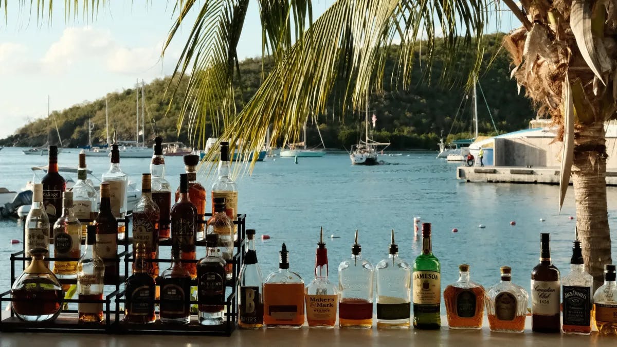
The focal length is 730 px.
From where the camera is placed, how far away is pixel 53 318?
6.78 ft

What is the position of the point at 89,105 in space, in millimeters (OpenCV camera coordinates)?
(-18588, -5766, 62438)

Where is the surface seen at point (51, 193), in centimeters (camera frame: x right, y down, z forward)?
(-74, 6, 212)

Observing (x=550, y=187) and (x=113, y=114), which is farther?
(x=113, y=114)

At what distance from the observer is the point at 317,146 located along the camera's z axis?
250 ft

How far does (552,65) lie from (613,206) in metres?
22.2

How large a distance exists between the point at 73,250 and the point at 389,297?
89 centimetres

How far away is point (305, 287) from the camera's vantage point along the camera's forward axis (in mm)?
2170

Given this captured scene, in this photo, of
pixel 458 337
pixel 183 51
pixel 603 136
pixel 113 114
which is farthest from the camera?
pixel 113 114

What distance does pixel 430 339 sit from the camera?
1.98m

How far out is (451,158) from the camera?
61094 mm

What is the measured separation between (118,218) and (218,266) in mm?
356

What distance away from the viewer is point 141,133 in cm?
5331

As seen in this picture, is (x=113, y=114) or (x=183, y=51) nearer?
(x=183, y=51)

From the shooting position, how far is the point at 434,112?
5178 cm

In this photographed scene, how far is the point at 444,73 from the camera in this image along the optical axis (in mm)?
3885

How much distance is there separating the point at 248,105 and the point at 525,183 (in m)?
30.9

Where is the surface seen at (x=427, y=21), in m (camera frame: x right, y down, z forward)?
(0.62, -0.79, 3.83)

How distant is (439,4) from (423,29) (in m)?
0.19

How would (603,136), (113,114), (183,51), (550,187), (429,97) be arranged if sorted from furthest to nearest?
(113,114), (429,97), (550,187), (603,136), (183,51)

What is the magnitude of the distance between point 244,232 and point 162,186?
0.28 metres

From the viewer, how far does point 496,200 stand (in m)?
28.9

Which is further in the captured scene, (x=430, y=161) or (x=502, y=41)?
(x=430, y=161)
